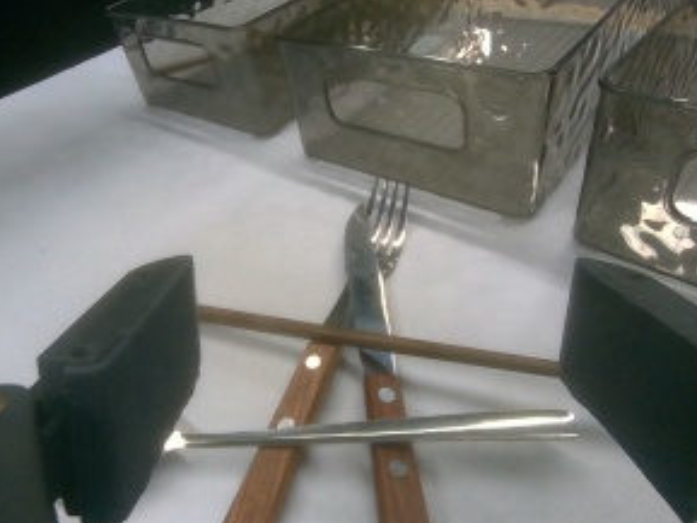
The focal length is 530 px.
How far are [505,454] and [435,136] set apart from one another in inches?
5.86

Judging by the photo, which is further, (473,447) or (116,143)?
(116,143)

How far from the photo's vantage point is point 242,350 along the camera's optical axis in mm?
224

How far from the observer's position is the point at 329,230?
0.909 ft

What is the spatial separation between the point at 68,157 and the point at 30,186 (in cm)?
3.7

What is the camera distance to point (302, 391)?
0.191 m

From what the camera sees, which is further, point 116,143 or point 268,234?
point 116,143

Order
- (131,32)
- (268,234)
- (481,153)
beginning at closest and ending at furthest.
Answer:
(481,153) < (268,234) < (131,32)

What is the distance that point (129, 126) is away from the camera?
40.1 centimetres

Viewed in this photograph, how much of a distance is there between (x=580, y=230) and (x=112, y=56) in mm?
491

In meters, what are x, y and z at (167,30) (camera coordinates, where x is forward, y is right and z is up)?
(0.344, -0.122, 0.156)

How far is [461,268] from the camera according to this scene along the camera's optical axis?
24.3cm

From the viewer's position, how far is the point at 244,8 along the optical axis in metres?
0.482

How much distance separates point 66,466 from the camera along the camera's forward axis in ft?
0.212

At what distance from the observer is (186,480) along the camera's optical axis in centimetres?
18.4

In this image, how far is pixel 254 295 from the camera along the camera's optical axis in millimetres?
248

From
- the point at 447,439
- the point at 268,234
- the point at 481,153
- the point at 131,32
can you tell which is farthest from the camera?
the point at 131,32

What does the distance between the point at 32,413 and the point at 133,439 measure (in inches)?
0.57

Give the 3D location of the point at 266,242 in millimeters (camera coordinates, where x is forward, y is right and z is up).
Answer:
(276, -43, 10)

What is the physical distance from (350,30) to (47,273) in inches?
9.21

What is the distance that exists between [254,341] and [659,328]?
0.571 feet

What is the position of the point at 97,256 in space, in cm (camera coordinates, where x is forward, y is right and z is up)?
(28.6, -13.9, 0.3)

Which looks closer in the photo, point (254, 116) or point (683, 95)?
point (683, 95)
